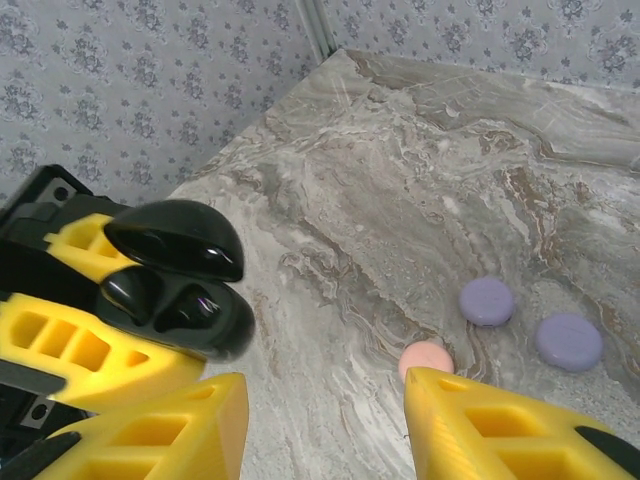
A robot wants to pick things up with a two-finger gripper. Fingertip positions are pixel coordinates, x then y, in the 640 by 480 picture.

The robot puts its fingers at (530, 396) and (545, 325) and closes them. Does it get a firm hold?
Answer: No

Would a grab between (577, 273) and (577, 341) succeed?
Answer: No

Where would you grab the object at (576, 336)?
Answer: [[523, 329], [615, 364]]

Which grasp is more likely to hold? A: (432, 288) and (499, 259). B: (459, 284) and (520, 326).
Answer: B

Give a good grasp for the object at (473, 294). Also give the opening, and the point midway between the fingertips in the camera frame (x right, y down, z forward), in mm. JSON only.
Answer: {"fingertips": [[448, 304], [526, 306]], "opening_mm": 71, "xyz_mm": [160, 65, 380]}

